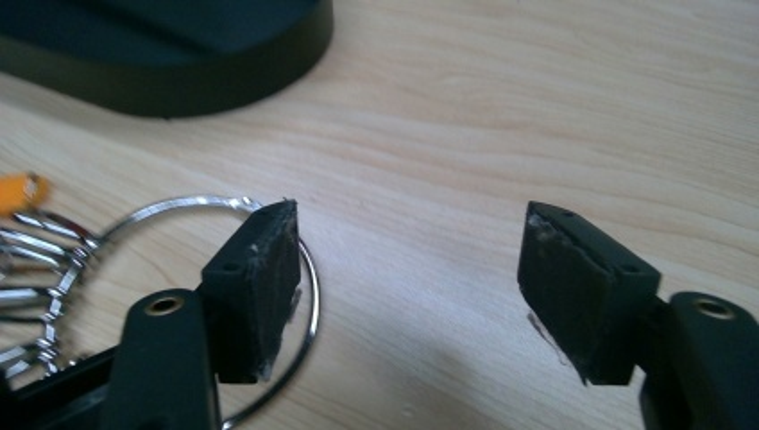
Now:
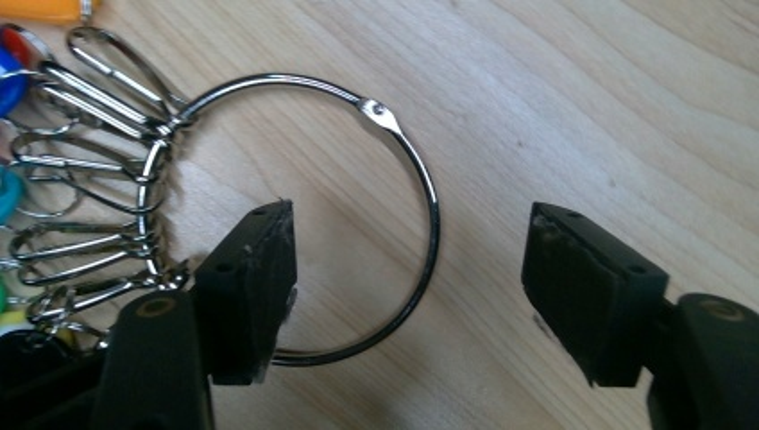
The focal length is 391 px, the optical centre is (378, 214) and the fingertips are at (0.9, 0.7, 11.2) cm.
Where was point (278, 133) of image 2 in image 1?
[177, 243]
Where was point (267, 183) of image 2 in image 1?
[169, 279]
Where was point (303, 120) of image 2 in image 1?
[198, 230]
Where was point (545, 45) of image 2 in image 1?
[372, 151]
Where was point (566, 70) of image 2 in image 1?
[408, 163]
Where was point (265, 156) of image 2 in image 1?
[167, 260]
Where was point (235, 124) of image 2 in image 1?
[142, 245]
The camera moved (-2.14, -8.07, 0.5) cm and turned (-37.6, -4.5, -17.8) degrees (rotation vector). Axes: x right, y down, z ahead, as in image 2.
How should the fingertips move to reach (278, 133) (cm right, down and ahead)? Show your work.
In image 1: (177, 243)
Lens distortion: small
Corrected for the turn = (177, 243) rotated by (37.6, 4.5, 17.8) degrees = (217, -114)
Disparity in y = -114 - 133 = -247 px
Pixels from centre = -114 - 214 = -328 px
Depth = (focal length * move down - pixels from centre * move ahead) / disparity = (391 * (-8.07) - (-328) * 0.5) / (-247) = (-3155.37 - (-164)) / (-247) = -2991.37 / (-247) = 12.1 cm
Right of the camera = (x - centre x) * depth / focal length = (278 - 378) * 12.1 / 391 = -3.1 cm
Down from the camera = (y - centre y) * depth / focal length = (133 - 214) * 12.1 / 391 = -2.5 cm
From the fingertips = (right, down, depth) - fingertips = (-3.1, -2.5, 12.1) - (0.9, 0.7, 11.2) = (-4.0, -3.2, 0.9) cm
If I closed now, would that point be between the fingertips? no
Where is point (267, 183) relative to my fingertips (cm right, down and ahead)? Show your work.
In image 1: (169, 279)
Lens distortion: small
Corrected for the turn = (169, 279) rotated by (37.6, 4.5, 17.8) degrees = (208, -65)
Disparity in y = -65 - 183 = -248 px
Pixels from centre = -65 - 214 = -279 px
Depth = (focal length * move down - pixels from centre * move ahead) / disparity = (391 * (-8.07) - (-279) * 0.5) / (-248) = (-3155.37 - (-139.5)) / (-248) = -3015.87 / (-248) = 12.2 cm
Right of the camera = (x - centre x) * depth / focal length = (267 - 378) * 12.2 / 391 = -3.5 cm
Down from the camera = (y - centre y) * depth / focal length = (183 - 214) * 12.2 / 391 = -1.0 cm
From the fingertips = (right, down, depth) - fingertips = (-3.5, -1.0, 12.2) - (0.9, 0.7, 11.2) = (-4.4, -1.7, 1.0) cm
If I closed now, would that point be between the fingertips? maybe
